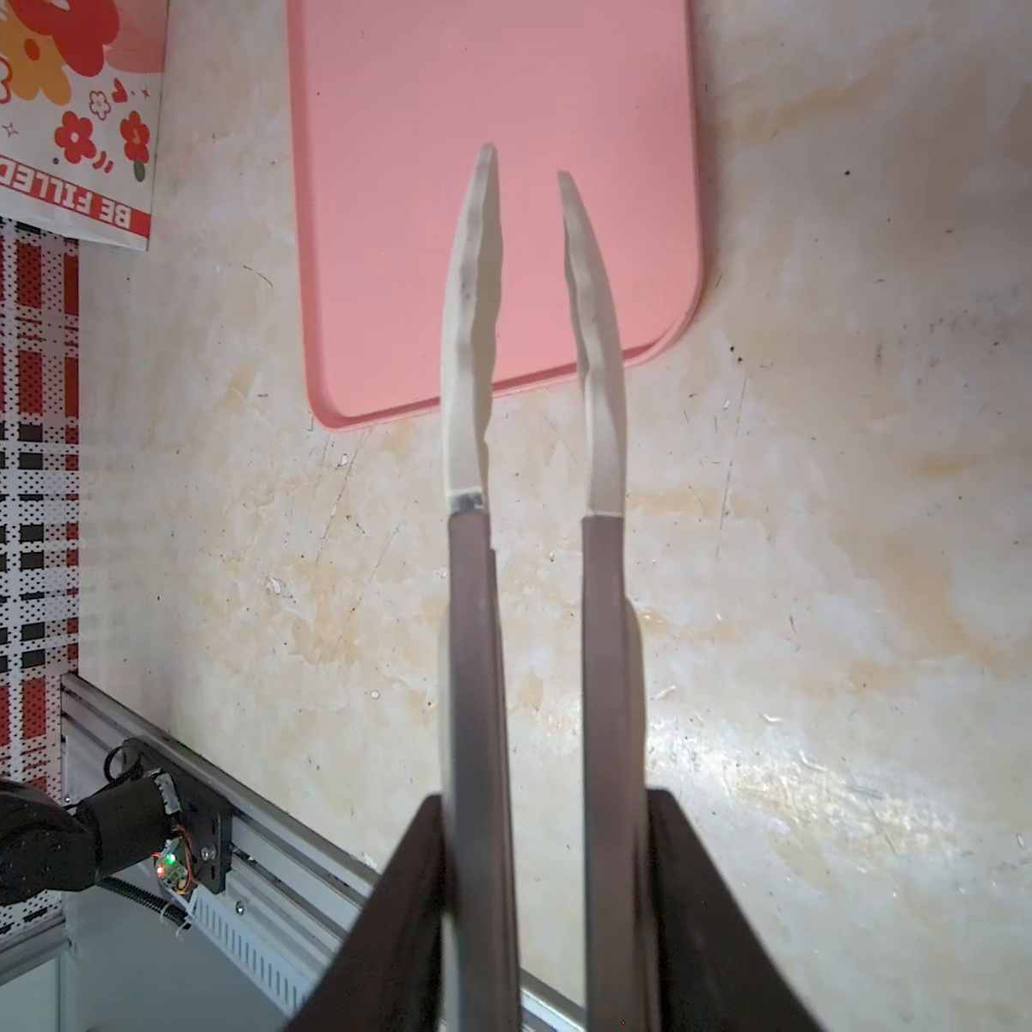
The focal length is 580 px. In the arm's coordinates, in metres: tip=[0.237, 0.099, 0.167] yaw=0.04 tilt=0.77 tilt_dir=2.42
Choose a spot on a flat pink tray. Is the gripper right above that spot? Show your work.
Flat pink tray: pixel (488, 89)
Spot straight below the gripper: (768, 655)
Error right in the image: about -0.131 m
Error up in the image: about 0.257 m
Image right, in the arm's axes = (cos(yaw), sin(yaw)) = (cos(0.04), sin(0.04)) = (0.999, 0.040)
Image up, in the arm's axes = (-sin(yaw), cos(yaw)) = (-0.040, 0.999)
Move = error right * image right + error up * image up = -0.131 * (0.999, 0.040) + 0.257 * (-0.040, 0.999) = (-0.141, 0.252) m
Target = tip + move = (0.237, 0.099) + (-0.141, 0.252) = (0.096, 0.351) m
Distance to move = sqrt((-0.141)^2 + 0.252^2) = 0.289 m
Lined up (within 0.02 m)? 0.289 >= 0.02, so no
